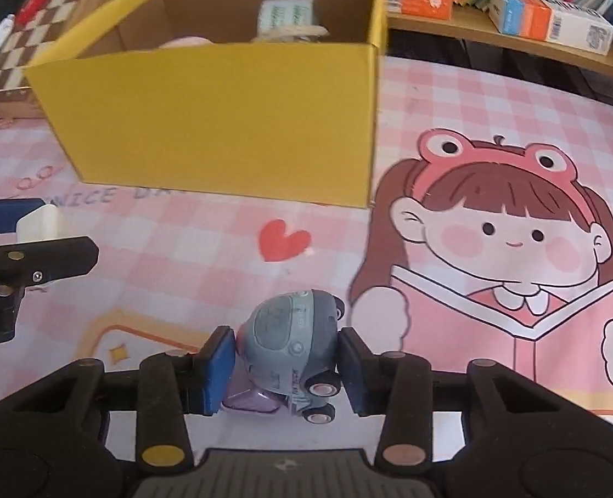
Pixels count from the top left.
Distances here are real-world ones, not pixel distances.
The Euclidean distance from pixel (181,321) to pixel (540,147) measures 309mm.
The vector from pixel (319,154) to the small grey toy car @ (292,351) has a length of 141mm.
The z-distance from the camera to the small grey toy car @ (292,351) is 129mm.
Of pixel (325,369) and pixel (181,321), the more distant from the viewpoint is pixel (181,321).
